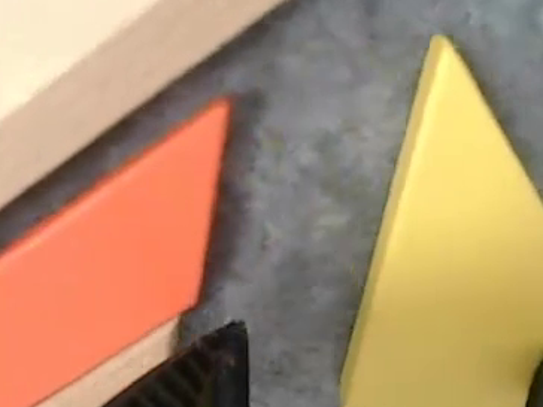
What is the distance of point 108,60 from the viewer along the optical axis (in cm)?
9.5

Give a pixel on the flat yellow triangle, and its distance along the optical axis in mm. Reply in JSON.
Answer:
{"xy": [464, 254], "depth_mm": 109}

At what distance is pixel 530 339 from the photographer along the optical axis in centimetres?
11.5

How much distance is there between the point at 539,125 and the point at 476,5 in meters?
0.02

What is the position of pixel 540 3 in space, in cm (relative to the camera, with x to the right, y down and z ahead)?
(3.9, -2.9, 9.8)

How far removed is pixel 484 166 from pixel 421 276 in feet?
0.07

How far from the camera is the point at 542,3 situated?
0.323 feet

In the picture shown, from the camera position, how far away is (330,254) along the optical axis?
116mm

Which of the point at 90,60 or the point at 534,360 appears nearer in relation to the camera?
the point at 90,60

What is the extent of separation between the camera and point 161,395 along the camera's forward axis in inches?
3.96

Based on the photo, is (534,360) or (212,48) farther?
(534,360)

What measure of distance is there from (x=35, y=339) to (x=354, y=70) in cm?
6.9

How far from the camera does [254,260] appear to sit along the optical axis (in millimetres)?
117

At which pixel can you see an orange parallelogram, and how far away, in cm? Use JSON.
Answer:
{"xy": [102, 269], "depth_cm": 11.0}

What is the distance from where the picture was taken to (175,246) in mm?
108

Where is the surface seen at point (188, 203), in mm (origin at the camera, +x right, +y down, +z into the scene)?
(-13, 0, 105)

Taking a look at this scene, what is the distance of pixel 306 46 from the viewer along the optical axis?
0.10m

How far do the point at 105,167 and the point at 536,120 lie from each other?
6.9cm
